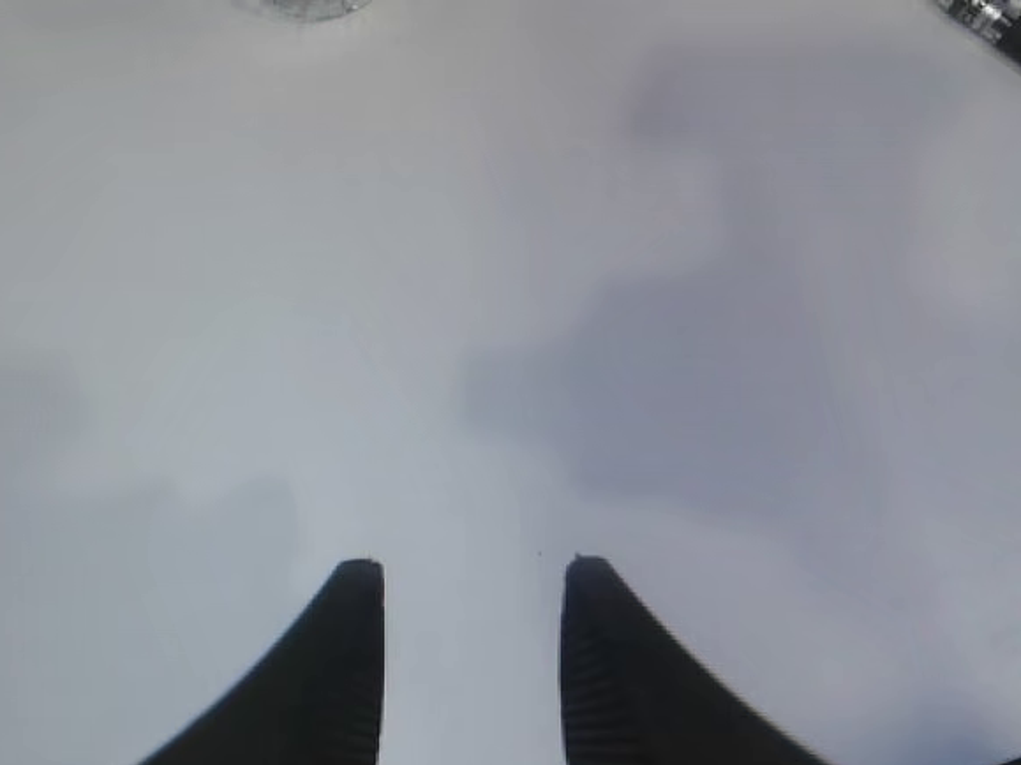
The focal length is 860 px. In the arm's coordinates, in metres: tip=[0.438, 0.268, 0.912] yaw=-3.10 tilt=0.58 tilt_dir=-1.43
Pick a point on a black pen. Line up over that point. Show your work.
Black pen: pixel (991, 30)
Where the gripper would land: (496, 598)
Offset right in the picture ≈ 0.152 m
Offset up in the picture ≈ 0.172 m
Picture right, in the arm's axes = (cos(yaw), sin(yaw)) = (cos(-3.10), sin(-3.10)) = (-0.999, -0.042)
Picture up, in the arm's axes = (-sin(yaw), cos(yaw)) = (0.042, -0.999)
Move = offset right · picture right + offset up · picture up = 0.152 · (-0.999, -0.042) + 0.172 · (0.042, -0.999) = (-0.145, -0.178) m
Goal = tip + move = (0.438, 0.268) + (-0.145, -0.178) = (0.293, 0.090) m
Length of the move = √((-0.145)² + (-0.178)²) = 0.230 m
Lined up already (within 0.02 m)? 0.230 ≥ 0.02, so no
